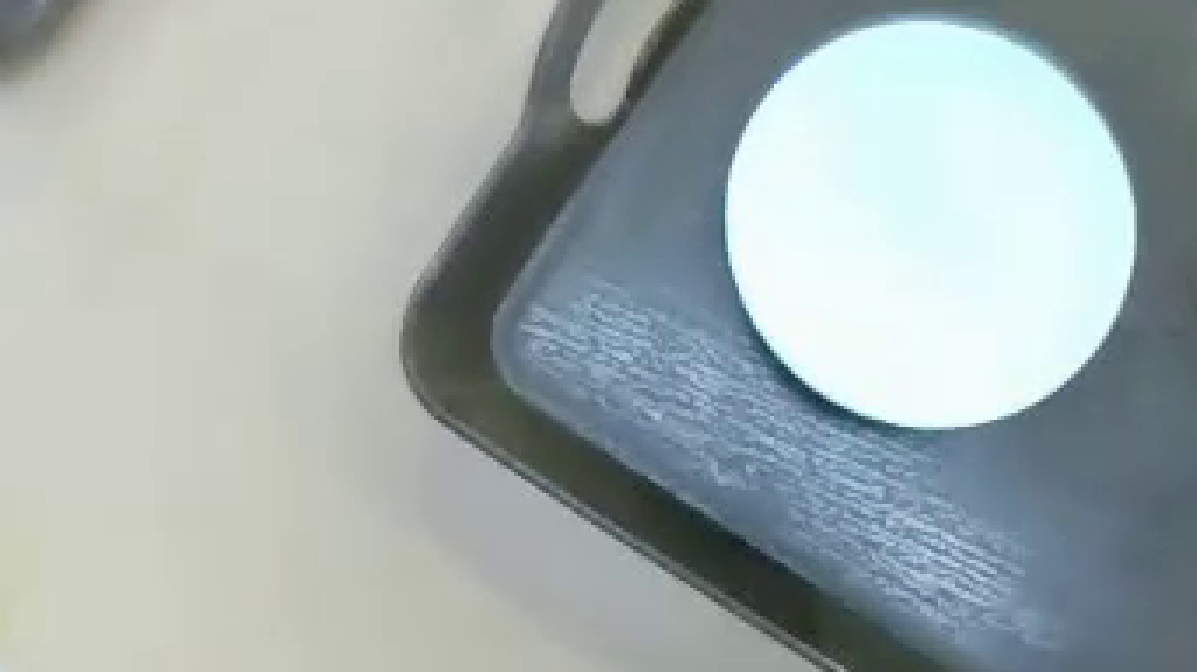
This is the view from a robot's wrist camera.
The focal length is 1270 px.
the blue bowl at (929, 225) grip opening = 11.3 centimeters.
